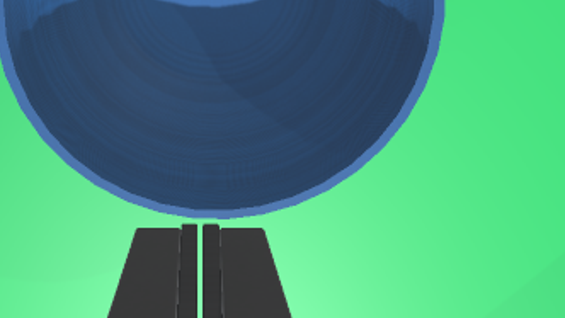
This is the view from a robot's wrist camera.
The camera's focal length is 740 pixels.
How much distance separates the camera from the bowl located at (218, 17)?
Somewhere near 9.2 inches.
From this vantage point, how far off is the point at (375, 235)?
It's 11.2 inches away.
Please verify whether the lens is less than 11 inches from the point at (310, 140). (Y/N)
Y
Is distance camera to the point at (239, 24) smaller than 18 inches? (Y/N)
Y
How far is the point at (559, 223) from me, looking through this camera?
Approximately 11.4 inches.
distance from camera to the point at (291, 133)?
I'd say 9.1 inches.
